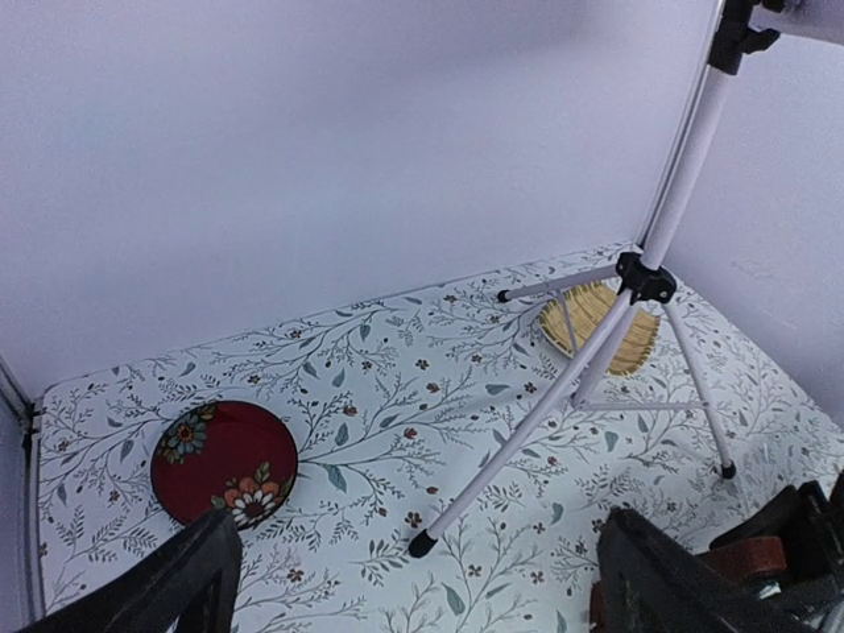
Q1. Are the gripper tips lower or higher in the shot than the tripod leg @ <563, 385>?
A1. The gripper tips are lower in the shot.

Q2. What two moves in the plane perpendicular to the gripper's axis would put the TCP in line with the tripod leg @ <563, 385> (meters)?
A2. Move the gripper 0.121 meters right and 0.126 meters down.

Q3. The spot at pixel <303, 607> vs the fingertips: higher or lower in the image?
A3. The spot at pixel <303, 607> is lower in the image.

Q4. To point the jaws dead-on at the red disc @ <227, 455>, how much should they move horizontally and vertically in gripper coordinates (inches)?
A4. The in-plane displacement from the gripper axis to the red disc @ <227, 455> amounts to 8.0 inches left and 9.3 inches down.

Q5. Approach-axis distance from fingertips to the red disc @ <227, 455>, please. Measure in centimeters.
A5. Something like 25.9 centimeters.

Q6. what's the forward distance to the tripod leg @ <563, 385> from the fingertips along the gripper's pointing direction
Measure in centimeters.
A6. 23.9 centimeters forward.

